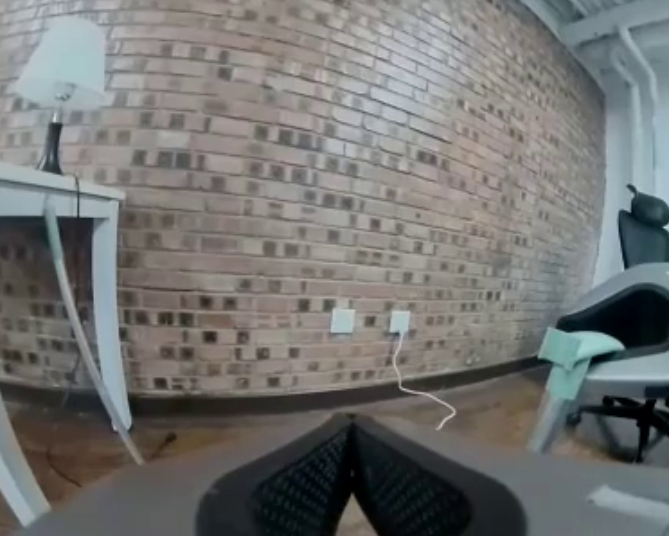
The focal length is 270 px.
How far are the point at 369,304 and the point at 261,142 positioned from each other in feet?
2.212

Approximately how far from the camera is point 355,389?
1032 mm

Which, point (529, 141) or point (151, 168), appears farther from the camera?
point (529, 141)

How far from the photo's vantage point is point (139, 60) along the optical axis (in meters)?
0.608

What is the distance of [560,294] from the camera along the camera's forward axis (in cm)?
151.0

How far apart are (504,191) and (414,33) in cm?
83.3

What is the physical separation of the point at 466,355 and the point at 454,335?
172 mm

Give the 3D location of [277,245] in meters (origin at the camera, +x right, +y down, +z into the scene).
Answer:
(-0.182, -0.073, 0.858)

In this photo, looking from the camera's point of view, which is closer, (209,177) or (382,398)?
(209,177)

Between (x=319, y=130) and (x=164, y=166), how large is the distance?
49.3cm

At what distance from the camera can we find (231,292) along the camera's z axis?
0.829 m

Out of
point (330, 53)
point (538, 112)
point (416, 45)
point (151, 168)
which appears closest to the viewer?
point (151, 168)

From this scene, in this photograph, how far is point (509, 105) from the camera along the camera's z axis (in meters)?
1.105

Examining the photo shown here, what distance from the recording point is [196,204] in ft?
2.476

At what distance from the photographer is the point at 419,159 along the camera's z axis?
981 millimetres

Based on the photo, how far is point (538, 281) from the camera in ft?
4.539

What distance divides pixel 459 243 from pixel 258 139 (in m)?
0.900

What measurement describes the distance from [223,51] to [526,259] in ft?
5.471

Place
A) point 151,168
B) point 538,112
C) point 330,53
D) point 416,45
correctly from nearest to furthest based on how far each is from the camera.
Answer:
1. point 151,168
2. point 330,53
3. point 416,45
4. point 538,112

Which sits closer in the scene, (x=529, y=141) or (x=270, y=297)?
(x=270, y=297)

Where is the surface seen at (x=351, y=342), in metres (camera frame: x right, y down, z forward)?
(0.064, 0.285, 1.003)

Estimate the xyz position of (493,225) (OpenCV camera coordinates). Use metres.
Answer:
(0.764, -0.209, 1.173)

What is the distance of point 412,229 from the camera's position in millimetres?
1019
